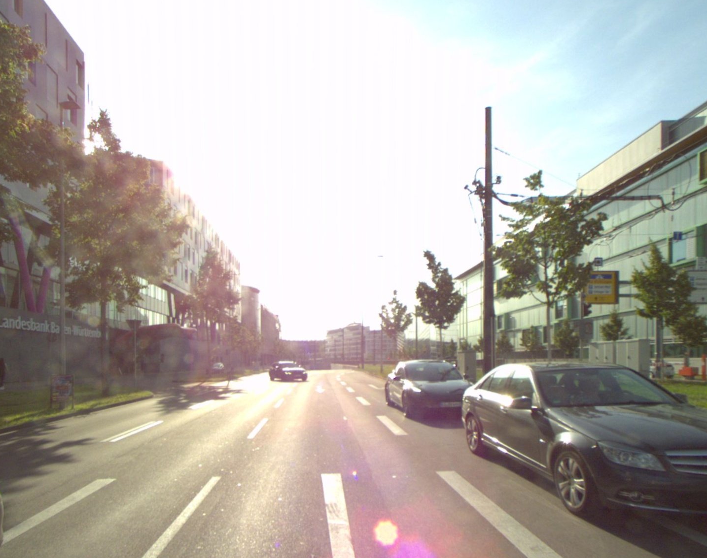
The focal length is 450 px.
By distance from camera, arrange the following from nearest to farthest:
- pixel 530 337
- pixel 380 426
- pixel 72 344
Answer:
pixel 380 426 → pixel 72 344 → pixel 530 337

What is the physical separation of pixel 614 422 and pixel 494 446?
1.65m

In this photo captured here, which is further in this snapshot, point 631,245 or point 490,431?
point 631,245

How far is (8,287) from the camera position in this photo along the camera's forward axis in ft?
96.4

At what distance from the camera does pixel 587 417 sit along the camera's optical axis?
5.66 m

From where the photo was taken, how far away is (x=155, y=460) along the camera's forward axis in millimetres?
7064

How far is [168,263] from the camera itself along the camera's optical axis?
20857 millimetres

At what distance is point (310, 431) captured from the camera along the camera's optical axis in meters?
9.80

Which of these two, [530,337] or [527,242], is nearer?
[527,242]

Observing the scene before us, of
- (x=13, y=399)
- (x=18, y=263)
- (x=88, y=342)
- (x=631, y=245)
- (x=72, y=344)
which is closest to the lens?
(x=13, y=399)

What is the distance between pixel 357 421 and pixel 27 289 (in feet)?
96.4

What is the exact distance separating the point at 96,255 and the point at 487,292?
651 inches

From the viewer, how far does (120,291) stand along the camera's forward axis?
758 inches

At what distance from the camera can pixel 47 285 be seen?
31.9 m

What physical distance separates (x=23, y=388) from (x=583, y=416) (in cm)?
2771

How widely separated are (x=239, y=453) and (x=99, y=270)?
15.7 metres

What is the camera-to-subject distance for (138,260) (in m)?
17.1

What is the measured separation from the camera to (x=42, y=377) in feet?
97.5

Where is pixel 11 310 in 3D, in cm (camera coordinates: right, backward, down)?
(-2226, -2746, 197)

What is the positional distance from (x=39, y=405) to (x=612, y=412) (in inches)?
718

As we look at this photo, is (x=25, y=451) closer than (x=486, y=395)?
No

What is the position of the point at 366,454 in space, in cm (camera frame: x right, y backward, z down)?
(22, -738, 302)

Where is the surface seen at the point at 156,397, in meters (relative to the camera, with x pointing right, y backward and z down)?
(-9.31, -19.81, 5.51)
